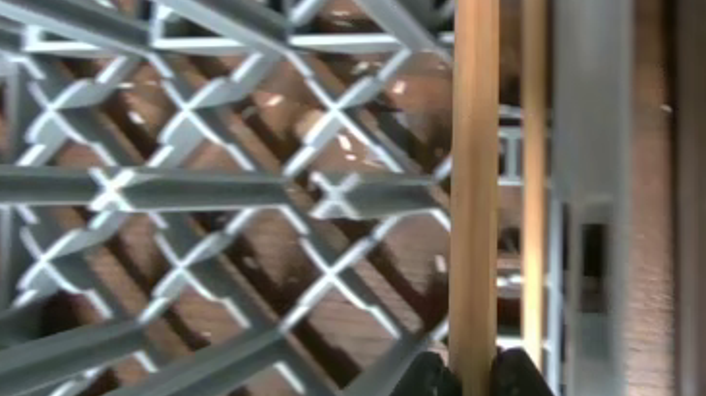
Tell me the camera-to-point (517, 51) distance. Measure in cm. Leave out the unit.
19.7
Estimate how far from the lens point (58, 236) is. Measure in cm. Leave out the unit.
24.7
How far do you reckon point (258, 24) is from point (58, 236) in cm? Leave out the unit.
11.0
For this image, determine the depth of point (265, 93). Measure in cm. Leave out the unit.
23.5
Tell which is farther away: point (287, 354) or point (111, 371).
point (111, 371)
